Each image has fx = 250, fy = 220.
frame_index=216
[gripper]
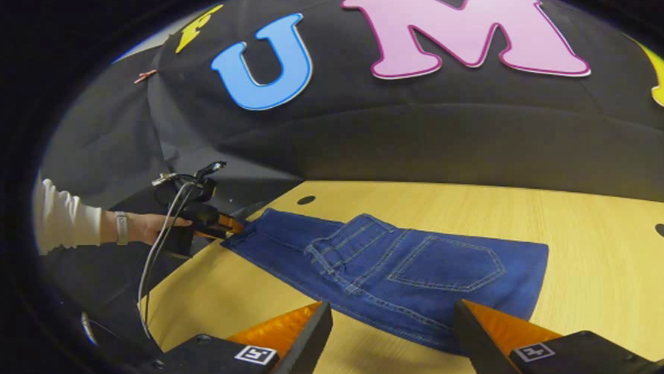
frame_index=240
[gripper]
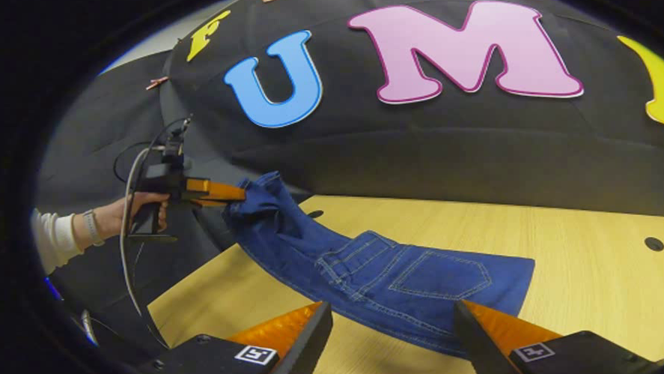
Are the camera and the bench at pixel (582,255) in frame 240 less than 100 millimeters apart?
No.
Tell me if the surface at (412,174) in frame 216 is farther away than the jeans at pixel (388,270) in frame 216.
Yes.
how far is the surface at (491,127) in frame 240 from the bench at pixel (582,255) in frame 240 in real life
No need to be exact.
316 millimeters.
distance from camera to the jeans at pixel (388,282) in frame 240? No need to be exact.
329 millimeters.
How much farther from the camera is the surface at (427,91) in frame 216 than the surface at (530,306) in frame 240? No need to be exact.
179 millimeters.
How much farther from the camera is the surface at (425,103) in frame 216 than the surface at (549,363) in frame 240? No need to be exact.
356 millimeters.
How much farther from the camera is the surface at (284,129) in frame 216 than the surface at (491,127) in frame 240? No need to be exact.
253 millimeters.
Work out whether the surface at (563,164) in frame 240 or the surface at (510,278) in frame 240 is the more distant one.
The surface at (563,164) in frame 240.
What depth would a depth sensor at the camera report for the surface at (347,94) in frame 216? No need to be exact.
455 millimeters.
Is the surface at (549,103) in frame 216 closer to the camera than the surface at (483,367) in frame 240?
No.
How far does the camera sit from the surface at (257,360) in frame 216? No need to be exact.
66 millimeters.
